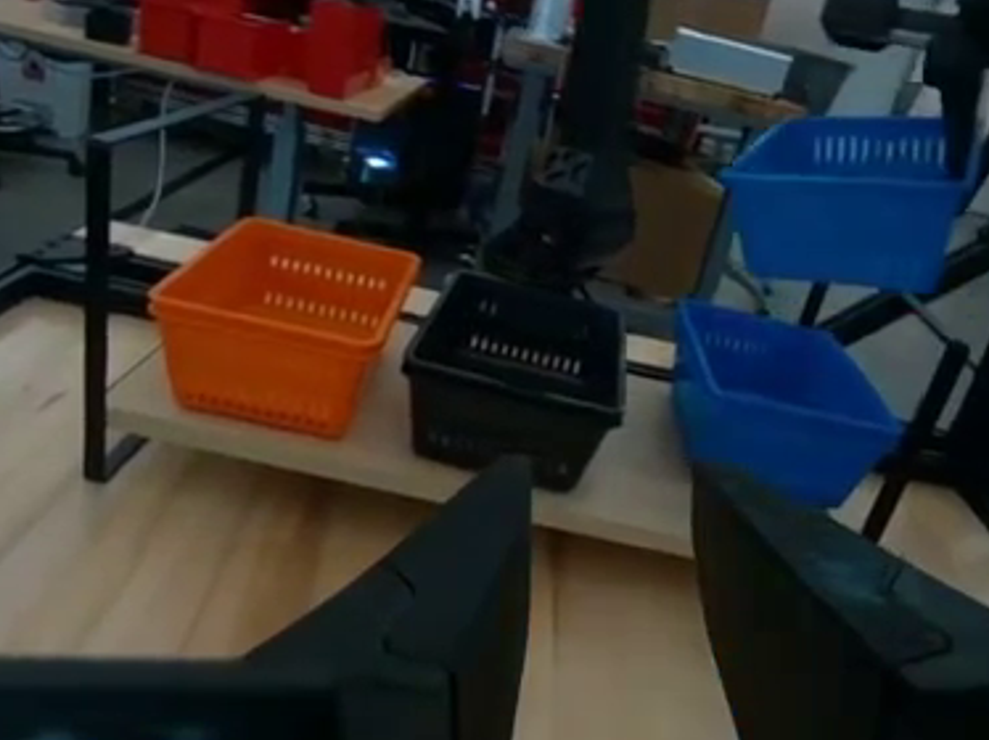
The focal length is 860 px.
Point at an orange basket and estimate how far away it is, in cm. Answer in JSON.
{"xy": [234, 318], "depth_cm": 41.0}
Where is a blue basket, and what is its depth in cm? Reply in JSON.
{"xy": [786, 416], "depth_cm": 46.2}
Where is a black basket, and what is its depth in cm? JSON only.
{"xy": [516, 355], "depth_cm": 55.8}
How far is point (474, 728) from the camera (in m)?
0.067
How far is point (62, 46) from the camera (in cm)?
196.9
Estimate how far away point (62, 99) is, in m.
3.589
